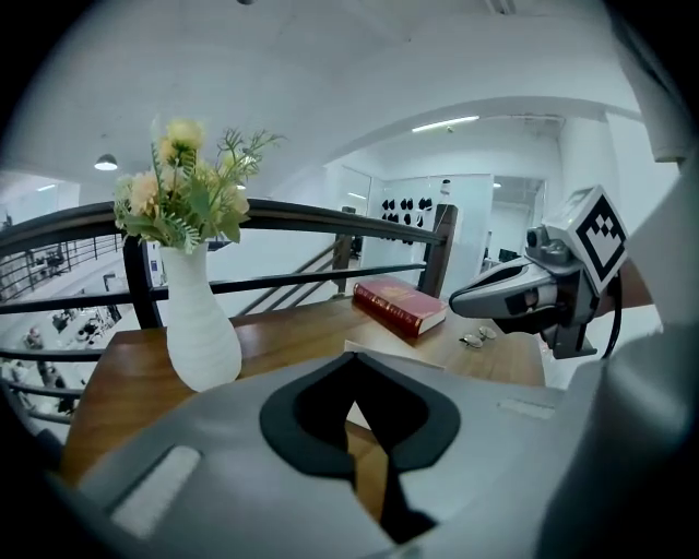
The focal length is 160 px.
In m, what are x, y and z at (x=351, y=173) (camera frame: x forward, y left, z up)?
(3.206, 0.017, 2.208)

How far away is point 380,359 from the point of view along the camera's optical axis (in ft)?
0.307

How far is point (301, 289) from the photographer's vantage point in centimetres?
213.7

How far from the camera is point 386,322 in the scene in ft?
1.388

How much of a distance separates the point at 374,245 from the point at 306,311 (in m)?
3.860

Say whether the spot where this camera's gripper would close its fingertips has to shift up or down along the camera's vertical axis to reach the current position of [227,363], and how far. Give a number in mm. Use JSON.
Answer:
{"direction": "down", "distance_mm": 65}

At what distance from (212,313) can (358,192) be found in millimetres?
3890

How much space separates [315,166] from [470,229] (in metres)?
3.224

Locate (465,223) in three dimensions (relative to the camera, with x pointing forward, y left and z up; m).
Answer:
(2.637, -2.117, 0.977)

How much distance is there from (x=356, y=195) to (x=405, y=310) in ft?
12.027

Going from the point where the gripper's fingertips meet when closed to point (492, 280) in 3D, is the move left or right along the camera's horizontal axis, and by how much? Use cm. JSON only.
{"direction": "right", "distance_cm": 15.7}

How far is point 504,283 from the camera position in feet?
0.410

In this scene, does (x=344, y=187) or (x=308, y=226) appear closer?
(x=308, y=226)

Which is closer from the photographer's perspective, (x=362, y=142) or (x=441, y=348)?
(x=441, y=348)

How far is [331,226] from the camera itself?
1.741ft

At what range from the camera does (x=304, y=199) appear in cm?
339.0

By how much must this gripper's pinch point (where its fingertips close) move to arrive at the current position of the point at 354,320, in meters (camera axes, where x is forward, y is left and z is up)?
(0.307, 0.002, -0.063)

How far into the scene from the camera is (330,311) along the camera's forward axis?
0.446m

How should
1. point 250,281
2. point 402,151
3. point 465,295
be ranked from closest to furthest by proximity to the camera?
point 465,295 < point 250,281 < point 402,151

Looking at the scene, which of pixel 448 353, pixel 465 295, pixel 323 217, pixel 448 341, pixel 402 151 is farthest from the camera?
pixel 402 151

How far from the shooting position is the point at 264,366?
0.768 ft

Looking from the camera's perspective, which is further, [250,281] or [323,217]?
[323,217]

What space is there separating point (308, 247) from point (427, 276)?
1540 mm

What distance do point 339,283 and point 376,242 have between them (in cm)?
205.9

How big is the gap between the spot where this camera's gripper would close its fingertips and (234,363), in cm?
20.5

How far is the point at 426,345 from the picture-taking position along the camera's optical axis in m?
0.339

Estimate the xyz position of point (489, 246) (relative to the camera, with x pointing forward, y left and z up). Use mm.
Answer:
(4024, -4096, 877)
